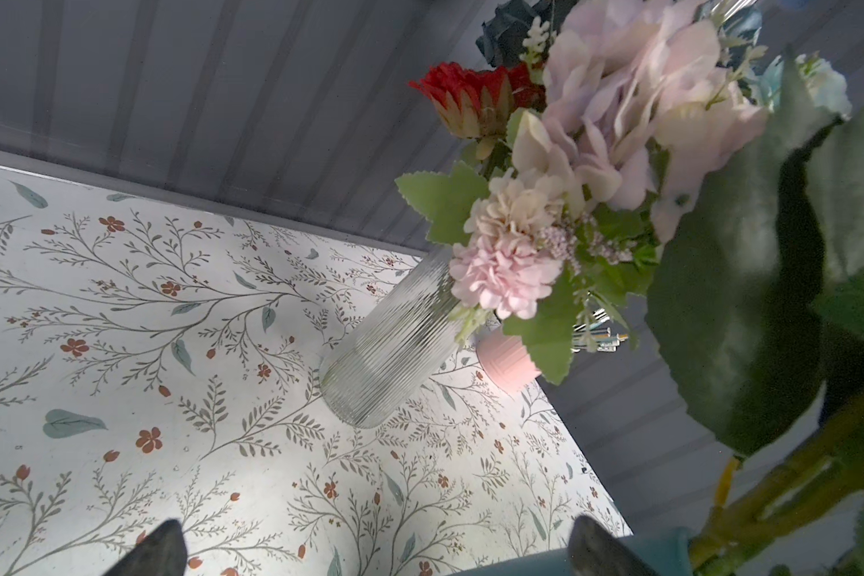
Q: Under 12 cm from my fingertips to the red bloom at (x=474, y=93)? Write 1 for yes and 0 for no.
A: 0
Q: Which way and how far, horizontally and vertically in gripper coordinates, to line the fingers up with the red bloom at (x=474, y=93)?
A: right 5.5 cm, up 9.5 cm
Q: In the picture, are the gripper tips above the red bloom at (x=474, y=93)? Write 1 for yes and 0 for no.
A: 0
